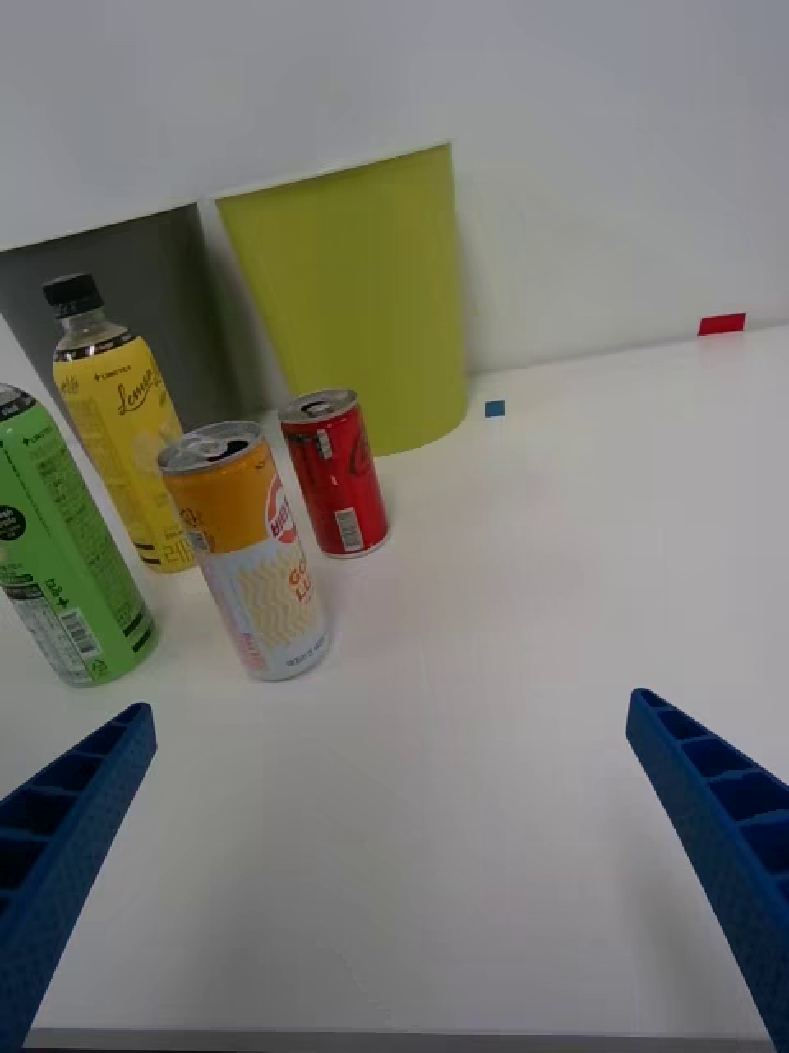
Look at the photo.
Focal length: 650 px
Could you tell me the width of the orange can seen at x=250, y=552, in mm? Digits only.
=> 51
distance camera the orange can seen at x=250, y=552
Measure in mm. Digits only.
=> 310
How much distance separates the camera from the red can seen at x=337, y=473, in mm? Digits only.
=> 409
How much is the width of the red can seen at x=337, y=473, in mm? Digits only.
=> 51
Estimate how far from the lens the green bottle is. Measure in mm. Digits only.
=> 338
need distance the red can seen at x=337, y=473 to the orange can seen at x=250, y=552
Measure in mm. Digits only.
=> 114
